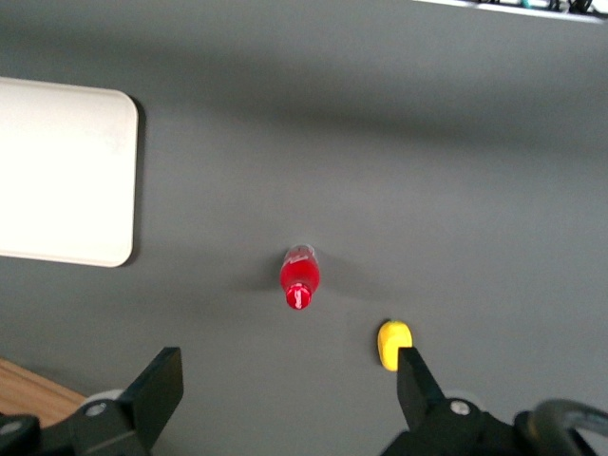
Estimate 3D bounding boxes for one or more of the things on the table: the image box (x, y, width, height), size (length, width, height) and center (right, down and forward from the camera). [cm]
- red bottle: [280, 244, 40, 66]; [4.7, 4.1, 18.3]; [-0.4, 5.3, 48.7] cm

